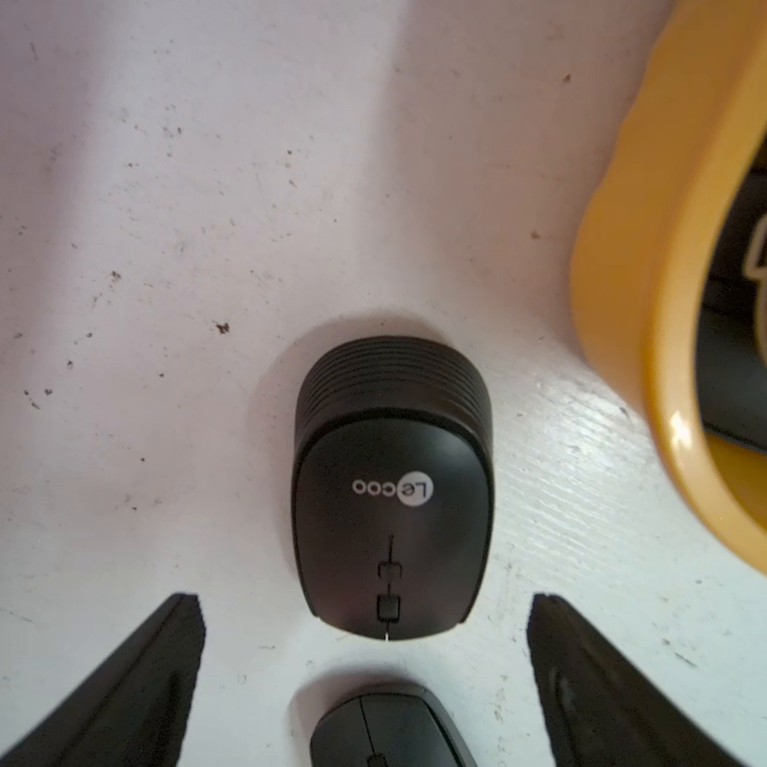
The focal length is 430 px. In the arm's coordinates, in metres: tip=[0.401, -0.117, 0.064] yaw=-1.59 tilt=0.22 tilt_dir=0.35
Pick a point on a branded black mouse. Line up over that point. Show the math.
Branded black mouse: at (394, 492)
Where the gripper would land: (369, 546)
Gap right in the image ≈ 0.007 m
Gap up in the image ≈ 0.017 m
Image right, in the arm's axes = (cos(yaw), sin(yaw)) = (cos(-1.59), sin(-1.59)) = (-0.019, -1.000)
Image up, in the arm's axes = (-sin(yaw), cos(yaw)) = (1.000, -0.019)
Move = gap right × image right + gap up × image up = 0.007 × (-0.019, -1.000) + 0.017 × (1.000, -0.019) = (0.017, -0.007) m
Goal = tip + move = (0.401, -0.117) + (0.017, -0.007) = (0.418, -0.124) m
Distance to move = √(0.017² + (-0.007)²) = 0.018 m
Lined up before the move (within 0.02 m)? 0.018 < 0.02, so yes
